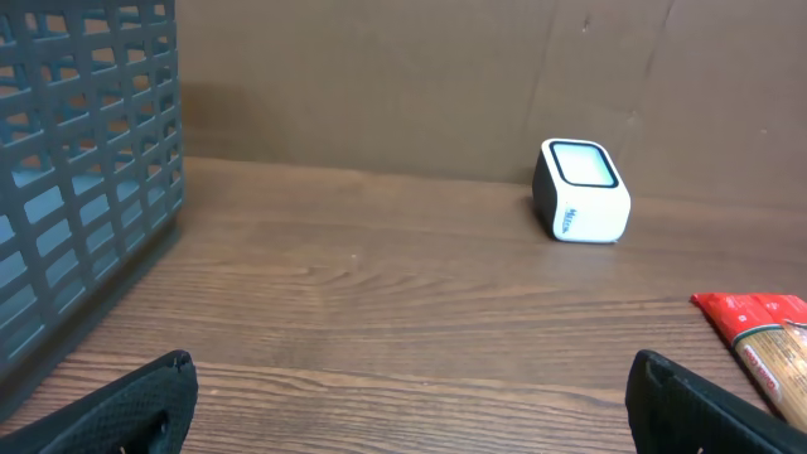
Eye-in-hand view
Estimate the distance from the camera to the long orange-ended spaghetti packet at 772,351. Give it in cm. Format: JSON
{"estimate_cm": 31.5}
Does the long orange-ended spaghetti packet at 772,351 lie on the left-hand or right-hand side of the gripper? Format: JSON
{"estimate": "right"}
